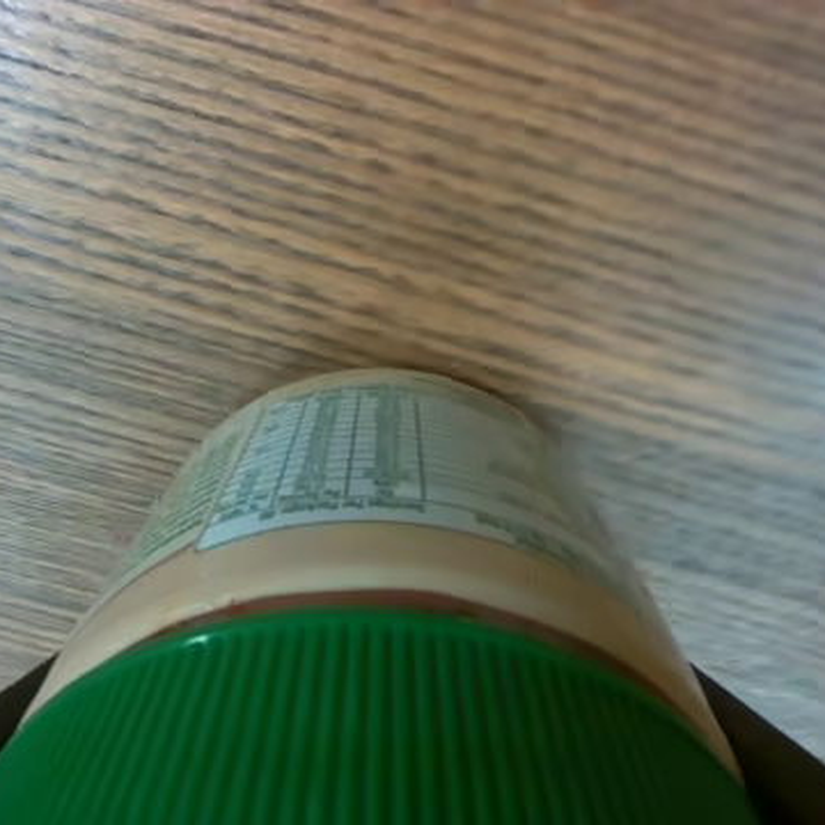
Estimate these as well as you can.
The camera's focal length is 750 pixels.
To aim at the jar located at (379, 619), where should the TCP go, across and up or down? Give it in centimetres. Round it. Use signs: + is right and down.

(0, -3)

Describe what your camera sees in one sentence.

A jar with a ridged green lid, brownish contents and a printed label is seen close up from above against a wood-grain surface, with dark gripper parts at the lower edges.

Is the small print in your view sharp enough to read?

No, it's too blurry.

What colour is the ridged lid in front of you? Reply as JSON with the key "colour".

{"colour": "green"}

